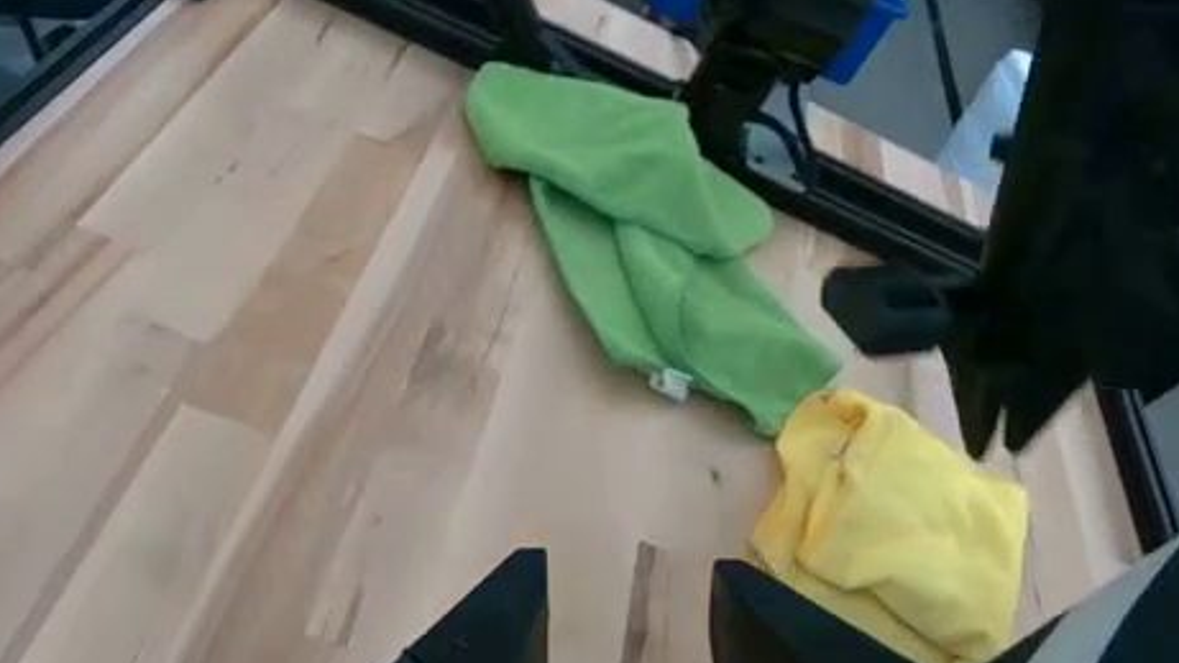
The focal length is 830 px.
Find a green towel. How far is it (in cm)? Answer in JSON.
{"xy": [655, 223], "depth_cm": 51.4}
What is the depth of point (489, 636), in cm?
7.8
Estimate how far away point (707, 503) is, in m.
0.439
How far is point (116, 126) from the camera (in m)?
0.435
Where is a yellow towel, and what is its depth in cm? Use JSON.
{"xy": [893, 528], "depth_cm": 44.1}
